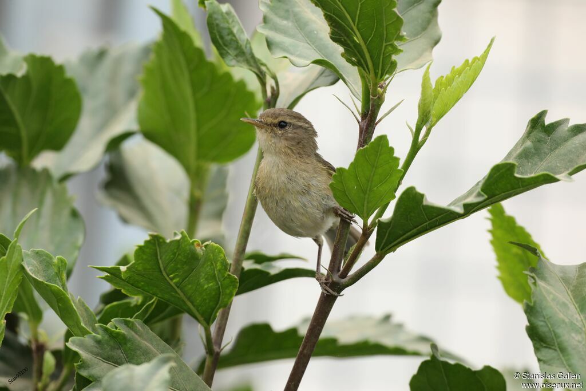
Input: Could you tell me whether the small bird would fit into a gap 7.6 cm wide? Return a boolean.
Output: true
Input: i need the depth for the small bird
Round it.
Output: 40 cm
